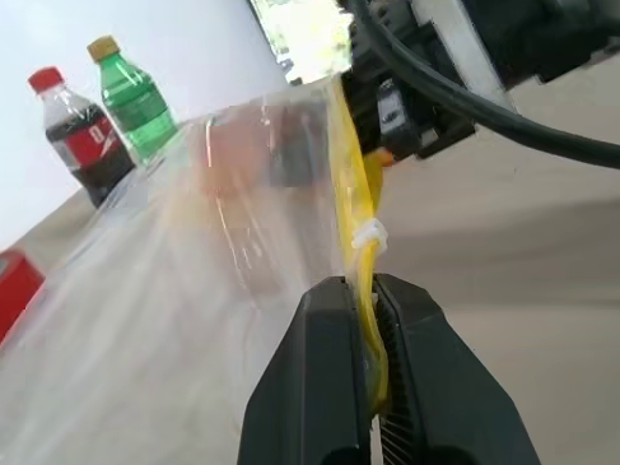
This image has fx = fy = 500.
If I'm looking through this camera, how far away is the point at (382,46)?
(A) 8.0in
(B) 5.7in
(B) 5.7in

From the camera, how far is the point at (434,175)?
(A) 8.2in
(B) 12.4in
(B) 12.4in

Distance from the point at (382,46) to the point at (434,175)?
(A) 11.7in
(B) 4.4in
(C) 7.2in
(C) 7.2in

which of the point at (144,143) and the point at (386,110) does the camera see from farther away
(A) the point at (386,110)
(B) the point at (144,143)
(B) the point at (144,143)

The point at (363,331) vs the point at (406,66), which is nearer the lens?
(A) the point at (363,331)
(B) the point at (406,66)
(A) the point at (363,331)

